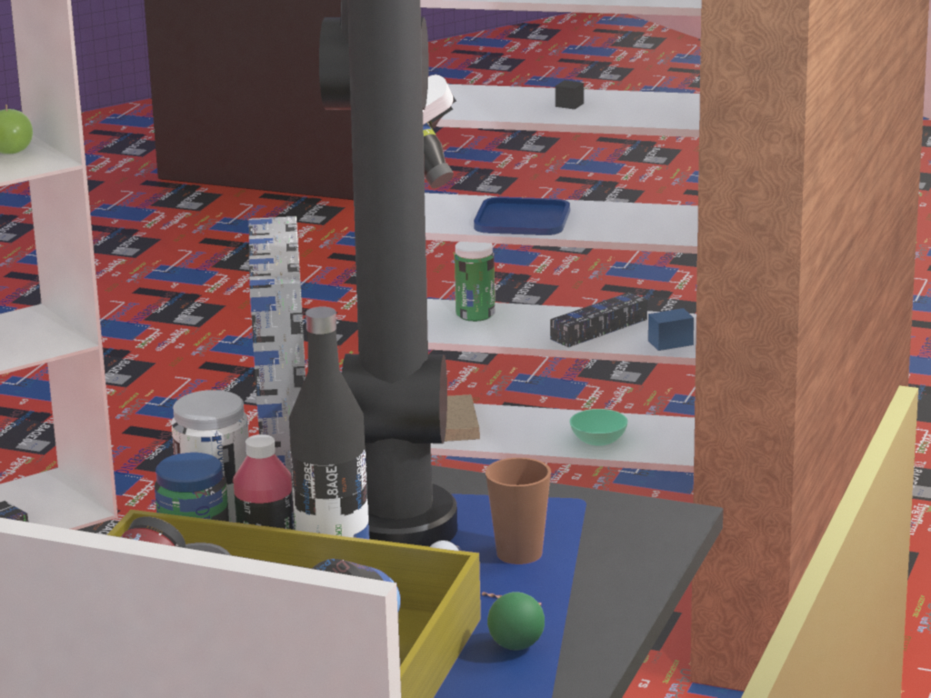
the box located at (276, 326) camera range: 8 feet
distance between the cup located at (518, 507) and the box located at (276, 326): 1 foot
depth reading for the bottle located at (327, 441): 8 feet
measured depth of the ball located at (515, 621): 8 feet
